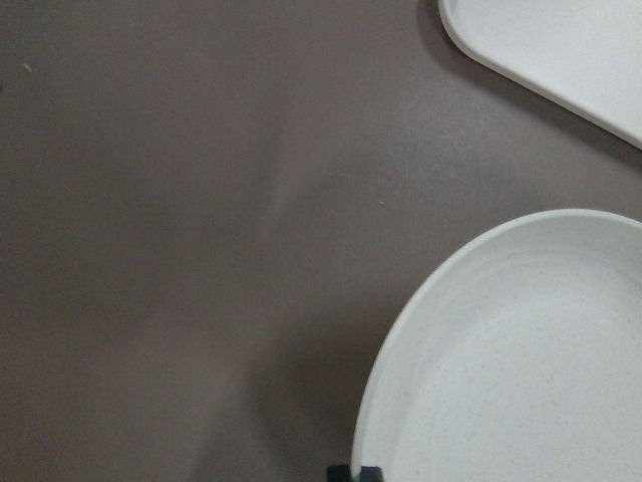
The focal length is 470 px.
### The spot at pixel <69, 60> is it farther from camera than the spot at pixel <458, 206>?
A) No
B) Yes
A)

### Looking at this photo, what's the depth of the spot at pixel <22, 439>?
A) 86.4 cm
B) 19.1 cm
C) 183.9 cm
D) 40.6 cm
B)

### The spot at pixel <230, 360> is how far from the camera?
A) 12.6 cm
B) 7.4 cm
C) 4.3 cm
D) 21.6 cm
D)

### Given the spot at pixel <513, 214> and the spot at pixel <243, 440>, return the one farther from the camera.
A) the spot at pixel <513, 214>
B) the spot at pixel <243, 440>
A)

